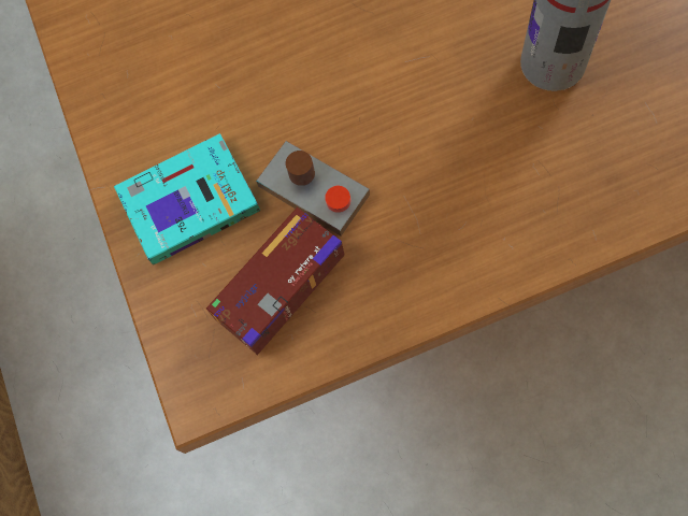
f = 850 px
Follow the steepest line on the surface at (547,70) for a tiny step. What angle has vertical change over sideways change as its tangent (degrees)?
90
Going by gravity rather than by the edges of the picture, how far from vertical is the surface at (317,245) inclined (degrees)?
90
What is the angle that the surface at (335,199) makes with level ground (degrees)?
0
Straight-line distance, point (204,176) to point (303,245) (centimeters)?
11
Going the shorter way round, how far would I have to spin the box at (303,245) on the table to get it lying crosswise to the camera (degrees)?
50
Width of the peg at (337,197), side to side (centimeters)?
2
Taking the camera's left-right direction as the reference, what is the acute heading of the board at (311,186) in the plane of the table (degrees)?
34
